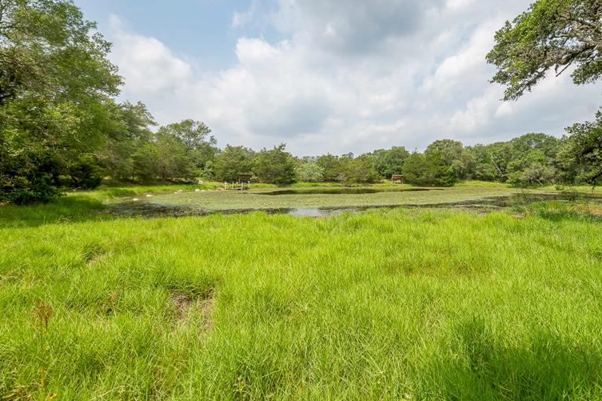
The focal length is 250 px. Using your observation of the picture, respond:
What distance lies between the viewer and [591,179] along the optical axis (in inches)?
343

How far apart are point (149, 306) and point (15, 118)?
10.2 m

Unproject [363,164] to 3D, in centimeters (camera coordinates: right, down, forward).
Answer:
(1396, -790, 5038)

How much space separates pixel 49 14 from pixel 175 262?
1361 centimetres

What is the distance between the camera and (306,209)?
16482 mm

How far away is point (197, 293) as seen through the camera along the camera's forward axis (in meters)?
3.98

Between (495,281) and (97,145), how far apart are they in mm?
17927

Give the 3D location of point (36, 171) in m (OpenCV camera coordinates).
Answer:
(-11.40, -1.53, 13.58)

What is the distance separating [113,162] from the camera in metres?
26.8

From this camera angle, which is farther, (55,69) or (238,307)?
(55,69)

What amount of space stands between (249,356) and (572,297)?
346cm

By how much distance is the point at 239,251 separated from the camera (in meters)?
5.47

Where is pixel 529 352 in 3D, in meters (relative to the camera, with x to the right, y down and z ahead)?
(1.80, 1.17, 1.79)

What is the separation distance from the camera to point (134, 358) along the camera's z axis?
8.19 ft

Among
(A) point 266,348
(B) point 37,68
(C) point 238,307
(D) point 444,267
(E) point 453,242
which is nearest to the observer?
(A) point 266,348

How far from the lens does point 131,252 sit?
573 cm

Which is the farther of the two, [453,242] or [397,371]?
[453,242]

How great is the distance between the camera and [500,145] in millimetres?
64312

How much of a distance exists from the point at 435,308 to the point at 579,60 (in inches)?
454

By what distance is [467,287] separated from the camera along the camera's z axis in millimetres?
2996

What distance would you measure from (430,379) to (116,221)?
1068 centimetres

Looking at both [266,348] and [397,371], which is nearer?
[397,371]

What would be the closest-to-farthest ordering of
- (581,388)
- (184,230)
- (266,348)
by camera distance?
(581,388)
(266,348)
(184,230)
